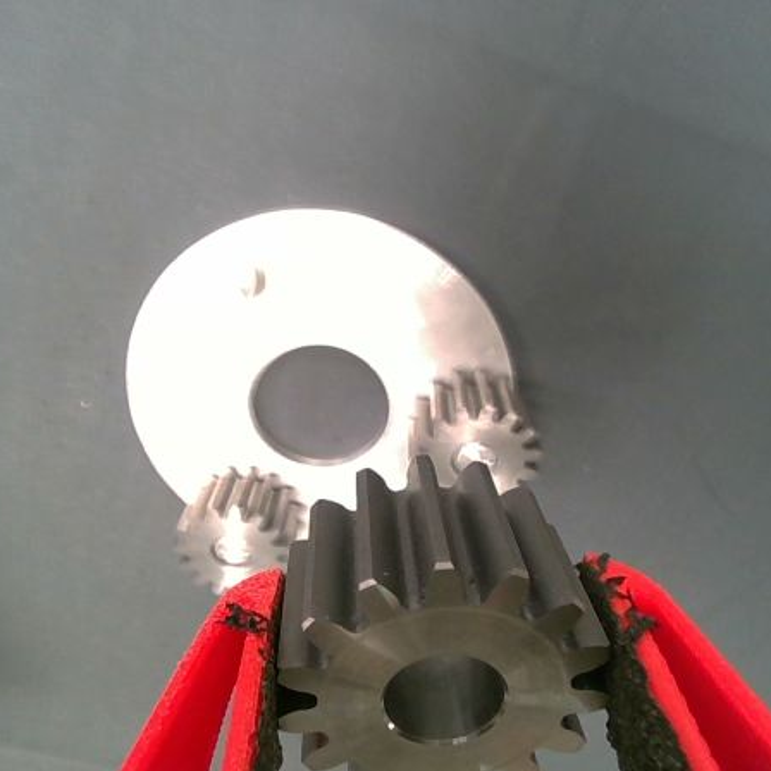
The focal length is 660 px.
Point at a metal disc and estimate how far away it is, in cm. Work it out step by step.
Location: (279, 283)
Opposite edges: (128, 357), (508, 357)
Size in pixels = 508 - 128 = 380 px
Actual size ≈ 13.0 cm
Distance = focal length * actual size / size in pixels = 660 * 13.0 / 380 = 22.6 cm
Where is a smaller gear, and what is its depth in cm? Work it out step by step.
Location: (245, 517)
Opposite edges: (183, 558), (296, 496)
Size in pixels = sqrt((296 - 183)^2 + (558 - 496)^2) = 129 px
Actual size ≈ 4.6 cm
Distance = focal length * actual size / size in pixels = 660 * 4.6 / 129 = 23.5 cm
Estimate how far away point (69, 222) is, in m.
0.217
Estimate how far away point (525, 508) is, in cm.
9.2
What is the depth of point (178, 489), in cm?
25.2
